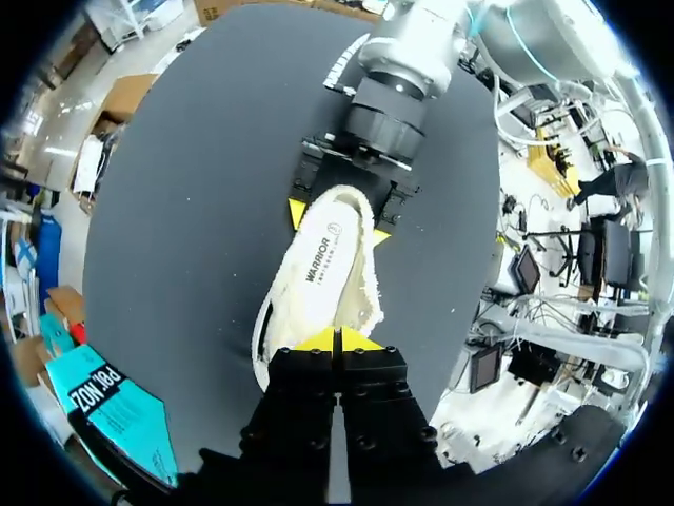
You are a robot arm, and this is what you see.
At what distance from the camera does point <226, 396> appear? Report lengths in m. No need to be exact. 0.24 m
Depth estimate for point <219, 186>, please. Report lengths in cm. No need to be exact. 25 cm
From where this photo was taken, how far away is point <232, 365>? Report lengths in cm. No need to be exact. 24 cm
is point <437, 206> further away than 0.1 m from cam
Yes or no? yes
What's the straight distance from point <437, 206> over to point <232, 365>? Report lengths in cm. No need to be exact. 36 cm
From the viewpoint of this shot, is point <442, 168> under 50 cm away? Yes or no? yes
